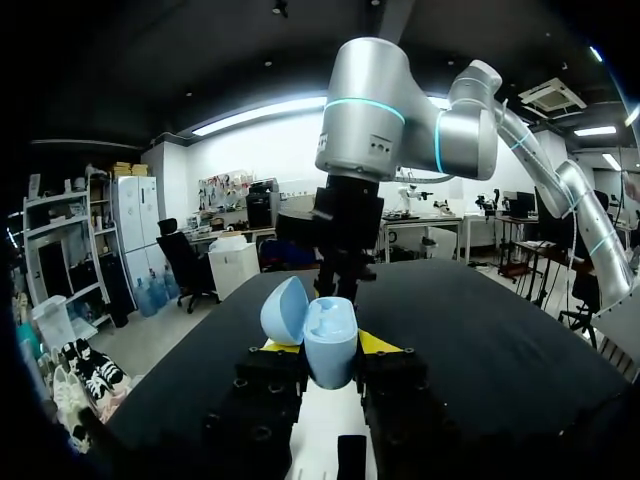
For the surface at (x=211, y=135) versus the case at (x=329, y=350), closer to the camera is the case at (x=329, y=350).
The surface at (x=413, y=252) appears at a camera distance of 9.6 feet.
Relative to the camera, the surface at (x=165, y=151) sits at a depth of 7.9 feet.
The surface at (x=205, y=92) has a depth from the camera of 6.6 feet.
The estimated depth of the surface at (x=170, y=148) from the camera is 8.2 feet.
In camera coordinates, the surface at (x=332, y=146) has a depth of 0.7 feet.
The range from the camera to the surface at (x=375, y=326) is 1.1 feet.
